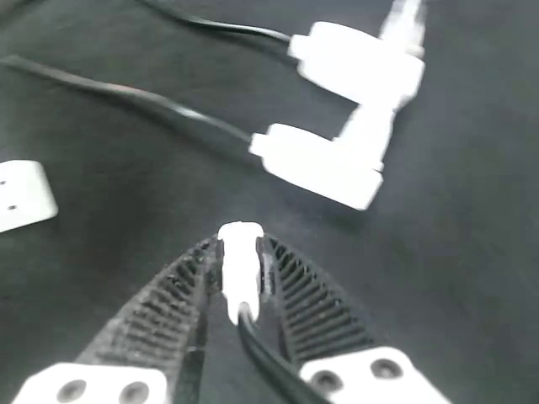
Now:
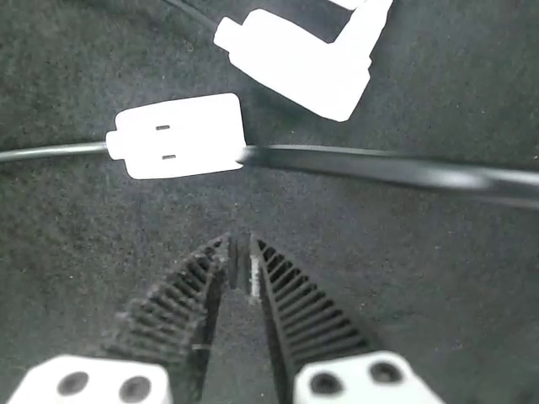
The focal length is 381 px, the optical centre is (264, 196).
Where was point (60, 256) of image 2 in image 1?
hidden
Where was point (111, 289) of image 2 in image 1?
hidden
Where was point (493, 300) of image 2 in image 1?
[527, 364]
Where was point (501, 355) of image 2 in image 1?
out of view
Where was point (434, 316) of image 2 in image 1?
[479, 382]
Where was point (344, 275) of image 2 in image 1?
[395, 340]
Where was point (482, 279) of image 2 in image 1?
[515, 342]
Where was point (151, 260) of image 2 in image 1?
[218, 325]
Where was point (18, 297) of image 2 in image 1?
hidden
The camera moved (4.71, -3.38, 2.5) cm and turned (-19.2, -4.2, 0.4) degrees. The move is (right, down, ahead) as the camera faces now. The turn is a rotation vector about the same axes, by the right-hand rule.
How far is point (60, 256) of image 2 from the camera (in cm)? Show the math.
Match in image 1: hidden, so can't triangulate
Depth by eye ≈ 18.7 cm
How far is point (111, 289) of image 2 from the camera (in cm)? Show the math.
Match in image 1: hidden, so can't triangulate
Depth by eye ≈ 19.3 cm
